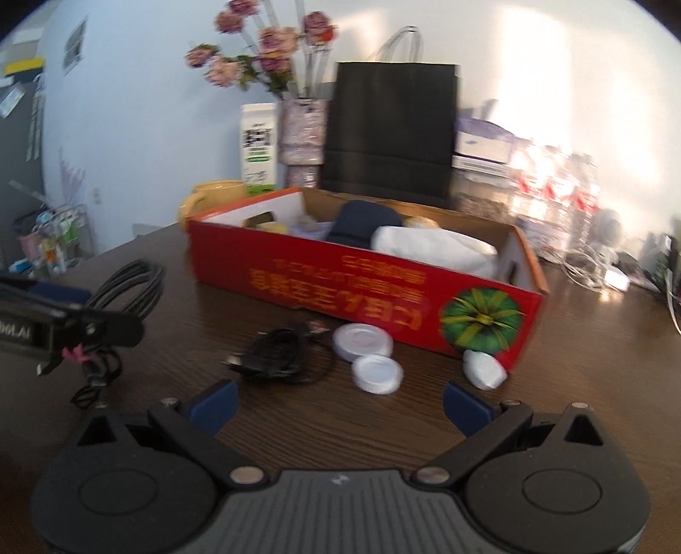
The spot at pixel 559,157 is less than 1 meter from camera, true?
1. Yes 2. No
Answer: 1
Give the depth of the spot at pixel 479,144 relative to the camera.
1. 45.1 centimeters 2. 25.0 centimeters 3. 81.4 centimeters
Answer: 1
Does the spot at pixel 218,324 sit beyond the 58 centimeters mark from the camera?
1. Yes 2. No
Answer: 2
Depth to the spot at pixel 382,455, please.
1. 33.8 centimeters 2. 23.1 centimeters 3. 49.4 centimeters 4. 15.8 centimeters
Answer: 4
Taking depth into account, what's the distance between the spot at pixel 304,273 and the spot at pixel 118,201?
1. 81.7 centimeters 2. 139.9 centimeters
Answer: 2
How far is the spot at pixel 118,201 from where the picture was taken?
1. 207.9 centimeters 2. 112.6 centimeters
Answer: 2
